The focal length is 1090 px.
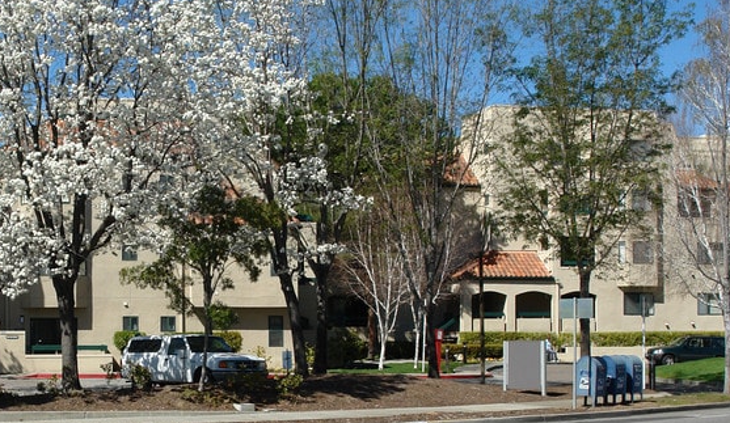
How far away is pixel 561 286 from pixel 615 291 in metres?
4.72

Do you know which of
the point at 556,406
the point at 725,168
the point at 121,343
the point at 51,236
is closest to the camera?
the point at 51,236

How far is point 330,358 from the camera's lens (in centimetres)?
4487

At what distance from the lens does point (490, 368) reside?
137 ft

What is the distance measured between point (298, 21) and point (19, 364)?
19.8 meters

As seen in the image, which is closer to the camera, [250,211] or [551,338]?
[250,211]

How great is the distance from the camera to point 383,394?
2619 centimetres

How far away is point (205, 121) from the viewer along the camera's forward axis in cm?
2242

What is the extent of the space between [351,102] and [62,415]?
12007 millimetres

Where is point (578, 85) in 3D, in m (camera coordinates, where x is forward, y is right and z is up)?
(32.55, 6.07, 3.61)

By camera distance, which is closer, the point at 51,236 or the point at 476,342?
the point at 51,236

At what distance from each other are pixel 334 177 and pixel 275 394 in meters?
7.08

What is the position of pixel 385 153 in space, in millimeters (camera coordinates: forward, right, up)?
(29257, 522, 1523)

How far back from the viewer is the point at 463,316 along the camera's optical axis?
171 feet

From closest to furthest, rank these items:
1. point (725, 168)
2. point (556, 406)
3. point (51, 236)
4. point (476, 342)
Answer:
point (51, 236)
point (556, 406)
point (725, 168)
point (476, 342)

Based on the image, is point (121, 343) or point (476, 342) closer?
point (121, 343)

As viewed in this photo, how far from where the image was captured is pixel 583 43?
32428mm

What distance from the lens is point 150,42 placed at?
22197 mm

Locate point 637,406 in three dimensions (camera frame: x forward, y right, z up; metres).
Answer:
(28.11, 6.72, -4.88)

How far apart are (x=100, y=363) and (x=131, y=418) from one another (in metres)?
21.3

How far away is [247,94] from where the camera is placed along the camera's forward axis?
24.9m

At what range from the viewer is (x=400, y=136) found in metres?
28.4

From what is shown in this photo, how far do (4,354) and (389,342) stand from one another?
1802 cm
